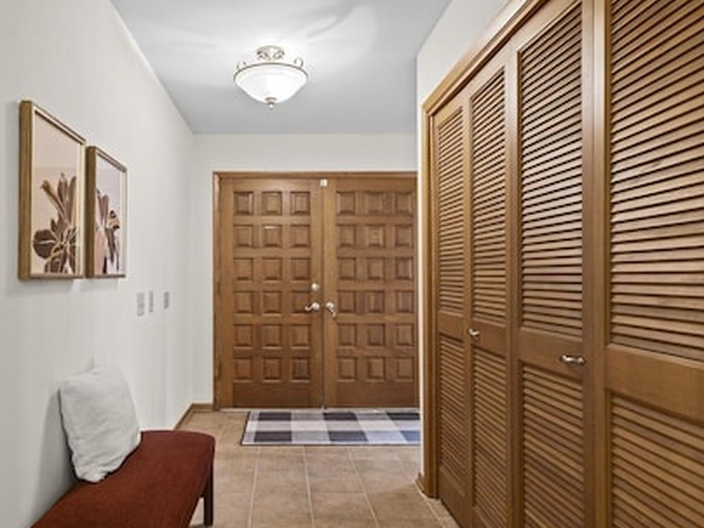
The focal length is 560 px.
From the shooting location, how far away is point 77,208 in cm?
206

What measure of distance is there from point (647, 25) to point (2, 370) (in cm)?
188

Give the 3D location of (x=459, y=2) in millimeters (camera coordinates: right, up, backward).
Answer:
(471, 1178, -2618)

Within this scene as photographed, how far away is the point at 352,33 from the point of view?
119 inches

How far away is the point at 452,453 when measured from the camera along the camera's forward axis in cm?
276

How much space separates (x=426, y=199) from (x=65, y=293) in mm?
1934

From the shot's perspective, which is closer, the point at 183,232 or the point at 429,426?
the point at 429,426

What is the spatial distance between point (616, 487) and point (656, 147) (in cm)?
84

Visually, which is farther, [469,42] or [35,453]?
[469,42]

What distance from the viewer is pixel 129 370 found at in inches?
111

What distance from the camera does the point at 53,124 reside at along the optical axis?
5.86 feet

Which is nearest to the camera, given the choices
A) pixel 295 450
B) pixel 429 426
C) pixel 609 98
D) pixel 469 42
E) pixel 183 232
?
pixel 609 98

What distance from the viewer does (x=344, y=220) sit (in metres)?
5.10

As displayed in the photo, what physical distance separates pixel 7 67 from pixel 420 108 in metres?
2.19

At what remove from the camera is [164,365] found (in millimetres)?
3736

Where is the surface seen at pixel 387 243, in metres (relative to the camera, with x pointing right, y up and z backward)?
(0.31, 0.19, -5.16)

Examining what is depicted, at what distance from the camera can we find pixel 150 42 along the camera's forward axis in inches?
117

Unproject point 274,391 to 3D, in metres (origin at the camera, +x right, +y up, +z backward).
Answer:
(-0.72, -1.16, -4.98)

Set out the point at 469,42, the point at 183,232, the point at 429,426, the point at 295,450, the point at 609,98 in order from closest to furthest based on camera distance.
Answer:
1. the point at 609,98
2. the point at 469,42
3. the point at 429,426
4. the point at 295,450
5. the point at 183,232

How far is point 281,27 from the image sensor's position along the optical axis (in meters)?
2.85

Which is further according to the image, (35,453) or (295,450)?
(295,450)

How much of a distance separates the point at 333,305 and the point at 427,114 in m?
2.34

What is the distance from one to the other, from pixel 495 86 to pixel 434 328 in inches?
50.2
